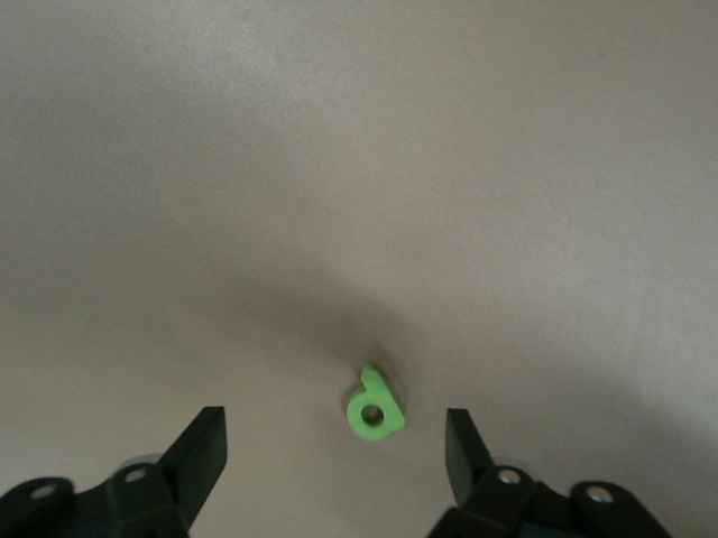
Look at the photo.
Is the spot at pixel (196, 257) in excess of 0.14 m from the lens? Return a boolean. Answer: true
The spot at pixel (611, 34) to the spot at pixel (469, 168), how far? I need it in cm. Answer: 7.5 cm
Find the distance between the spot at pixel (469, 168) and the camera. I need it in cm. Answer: 18.4 cm
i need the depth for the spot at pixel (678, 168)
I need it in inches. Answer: 7.0 in
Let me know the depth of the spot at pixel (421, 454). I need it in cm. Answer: 20.9 cm
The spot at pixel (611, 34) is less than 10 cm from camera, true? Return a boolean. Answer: false
